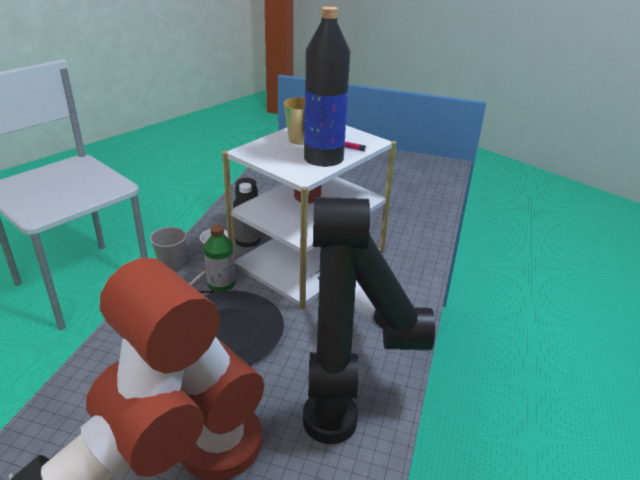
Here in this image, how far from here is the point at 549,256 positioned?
266.7cm

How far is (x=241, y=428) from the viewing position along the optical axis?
95.8cm

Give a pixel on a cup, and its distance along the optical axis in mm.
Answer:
(171,252), 1356 mm

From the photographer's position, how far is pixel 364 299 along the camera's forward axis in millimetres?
1096

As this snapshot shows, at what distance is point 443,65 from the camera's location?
3620 mm

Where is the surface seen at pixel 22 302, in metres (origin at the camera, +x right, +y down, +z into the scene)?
(-1.187, 0.249, 2.282)

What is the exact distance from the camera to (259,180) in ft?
5.947

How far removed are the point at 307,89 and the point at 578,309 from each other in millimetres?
1729

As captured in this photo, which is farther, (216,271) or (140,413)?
(216,271)

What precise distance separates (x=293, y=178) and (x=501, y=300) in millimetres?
1512

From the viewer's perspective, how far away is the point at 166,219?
111.46 inches

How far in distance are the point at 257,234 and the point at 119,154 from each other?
2239mm

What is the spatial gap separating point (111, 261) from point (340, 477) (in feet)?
6.128

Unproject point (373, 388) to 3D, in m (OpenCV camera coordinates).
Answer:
(0.104, 0.289, 1.114)

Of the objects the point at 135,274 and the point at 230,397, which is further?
the point at 230,397

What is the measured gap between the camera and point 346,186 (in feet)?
4.789

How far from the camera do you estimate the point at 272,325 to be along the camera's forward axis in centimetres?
123.8

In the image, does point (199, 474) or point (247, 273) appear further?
point (247, 273)
